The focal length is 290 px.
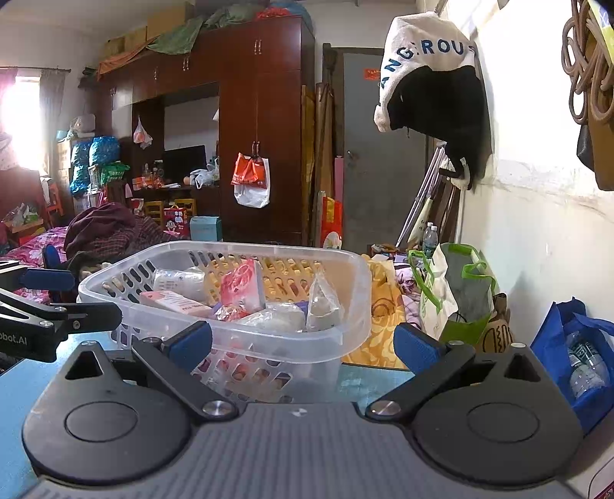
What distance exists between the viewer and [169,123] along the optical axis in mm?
2908

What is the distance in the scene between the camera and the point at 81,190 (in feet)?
8.043

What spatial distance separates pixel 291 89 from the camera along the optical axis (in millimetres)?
2121

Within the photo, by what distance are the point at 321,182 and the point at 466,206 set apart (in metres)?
1.551

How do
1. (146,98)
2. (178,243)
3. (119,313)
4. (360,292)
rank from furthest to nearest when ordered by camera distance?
(146,98), (178,243), (360,292), (119,313)

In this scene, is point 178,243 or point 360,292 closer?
point 360,292

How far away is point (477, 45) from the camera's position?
0.856m

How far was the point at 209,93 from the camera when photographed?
8.312 ft

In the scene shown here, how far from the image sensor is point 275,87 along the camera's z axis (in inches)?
84.11

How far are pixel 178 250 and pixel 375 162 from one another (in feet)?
7.899

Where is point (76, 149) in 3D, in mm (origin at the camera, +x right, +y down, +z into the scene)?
(-2626, -1235, 2345)

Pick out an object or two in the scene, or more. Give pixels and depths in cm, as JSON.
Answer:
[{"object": "green-and-white bag", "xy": [457, 296], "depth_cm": 62.6}, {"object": "basket", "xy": [269, 346], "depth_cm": 17.4}]

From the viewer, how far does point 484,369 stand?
71mm

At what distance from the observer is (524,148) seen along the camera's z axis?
25.84 inches

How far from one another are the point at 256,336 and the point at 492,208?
3.682ft

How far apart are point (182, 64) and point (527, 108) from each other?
2891 mm

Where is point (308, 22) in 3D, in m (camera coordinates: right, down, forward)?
(0.041, -2.267, 2.092)

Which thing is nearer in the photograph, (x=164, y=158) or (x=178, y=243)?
(x=178, y=243)
